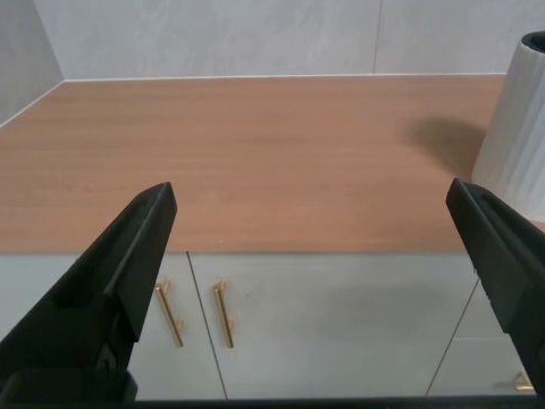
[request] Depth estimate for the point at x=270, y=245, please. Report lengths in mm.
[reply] It's 449 mm away.
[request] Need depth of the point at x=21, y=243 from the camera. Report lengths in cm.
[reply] 47.5 cm.
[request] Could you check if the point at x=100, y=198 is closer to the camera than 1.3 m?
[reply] yes
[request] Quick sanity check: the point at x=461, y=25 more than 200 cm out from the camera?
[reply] no
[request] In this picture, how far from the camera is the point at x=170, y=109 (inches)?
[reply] Approximately 30.9 in.
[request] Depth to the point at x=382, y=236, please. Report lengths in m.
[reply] 0.452 m, roughly.
